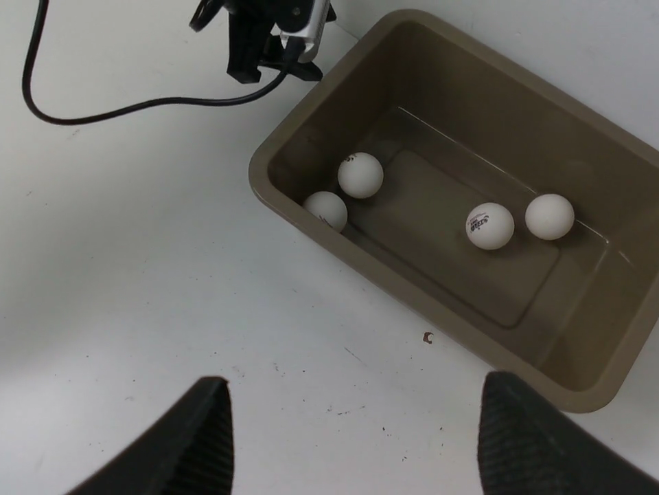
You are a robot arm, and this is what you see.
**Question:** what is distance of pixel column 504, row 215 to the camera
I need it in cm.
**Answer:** about 53.5 centimeters

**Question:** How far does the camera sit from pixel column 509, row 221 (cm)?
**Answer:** about 53.6 centimeters

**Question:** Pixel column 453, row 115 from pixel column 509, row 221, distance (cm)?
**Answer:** about 11.8 centimeters

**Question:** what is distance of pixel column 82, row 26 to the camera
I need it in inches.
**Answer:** about 24.6 inches

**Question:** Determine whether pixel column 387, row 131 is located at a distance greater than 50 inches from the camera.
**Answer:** no

